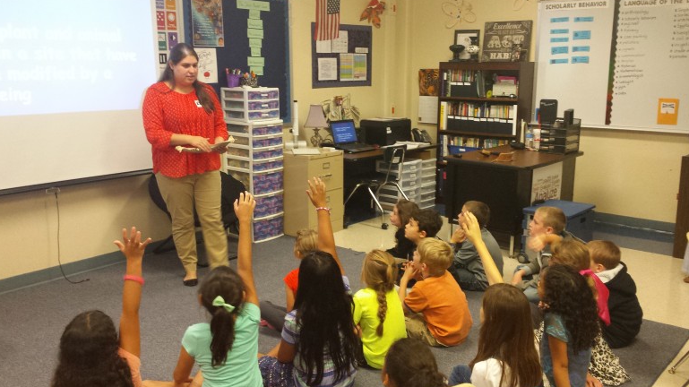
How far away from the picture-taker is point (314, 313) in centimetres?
235

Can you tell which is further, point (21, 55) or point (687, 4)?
point (687, 4)

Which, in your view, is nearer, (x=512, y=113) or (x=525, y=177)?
(x=525, y=177)

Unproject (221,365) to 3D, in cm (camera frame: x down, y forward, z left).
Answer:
(60, 218, 42)

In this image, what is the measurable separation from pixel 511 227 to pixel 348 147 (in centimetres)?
178

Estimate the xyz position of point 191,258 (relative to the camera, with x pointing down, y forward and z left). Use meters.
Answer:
(0.45, 4.34, 1.05)

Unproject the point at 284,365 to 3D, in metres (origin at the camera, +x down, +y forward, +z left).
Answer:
(0.72, 2.62, 0.25)

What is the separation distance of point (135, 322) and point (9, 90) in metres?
2.49

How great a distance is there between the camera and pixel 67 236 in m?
4.40

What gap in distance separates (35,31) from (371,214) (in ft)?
11.2

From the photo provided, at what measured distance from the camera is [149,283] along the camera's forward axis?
428 cm

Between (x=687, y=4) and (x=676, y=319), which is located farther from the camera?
(x=687, y=4)

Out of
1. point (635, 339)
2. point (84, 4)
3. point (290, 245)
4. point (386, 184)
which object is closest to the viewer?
point (635, 339)

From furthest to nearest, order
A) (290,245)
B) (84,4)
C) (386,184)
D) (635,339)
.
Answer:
(386,184) > (290,245) > (84,4) > (635,339)

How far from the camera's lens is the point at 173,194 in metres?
4.21

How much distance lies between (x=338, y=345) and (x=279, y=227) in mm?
3089

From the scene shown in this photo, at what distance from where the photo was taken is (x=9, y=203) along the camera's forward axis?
4.07 m

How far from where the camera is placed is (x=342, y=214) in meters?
5.69

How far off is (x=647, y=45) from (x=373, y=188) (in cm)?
275

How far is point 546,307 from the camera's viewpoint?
7.73 ft

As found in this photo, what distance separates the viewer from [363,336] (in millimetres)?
2970

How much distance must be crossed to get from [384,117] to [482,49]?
1.26 metres

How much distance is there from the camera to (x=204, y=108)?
422 cm
